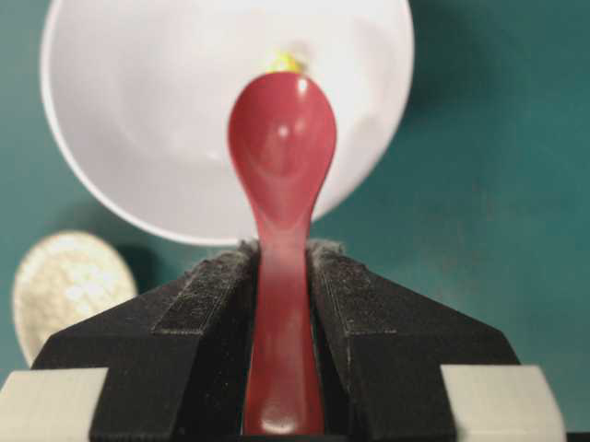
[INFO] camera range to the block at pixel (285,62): 28 cm
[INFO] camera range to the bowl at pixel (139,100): 29 cm
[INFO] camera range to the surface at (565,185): 29 cm
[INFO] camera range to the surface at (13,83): 33 cm
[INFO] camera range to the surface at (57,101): 25 cm
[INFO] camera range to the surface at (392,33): 24 cm
